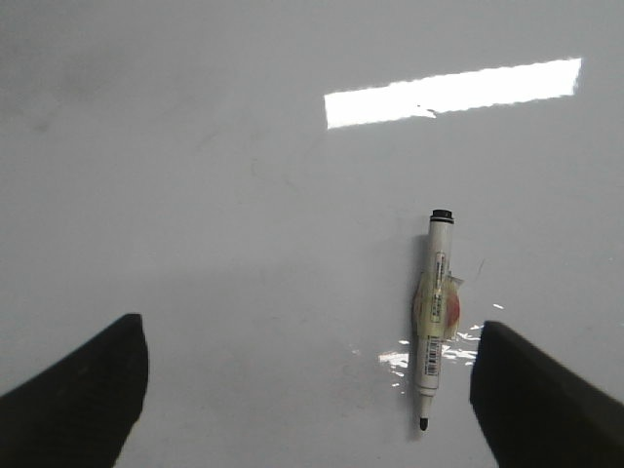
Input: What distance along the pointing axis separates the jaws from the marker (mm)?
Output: The marker is 166 millimetres ahead.
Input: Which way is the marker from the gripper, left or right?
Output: Right, as far as I can tell.
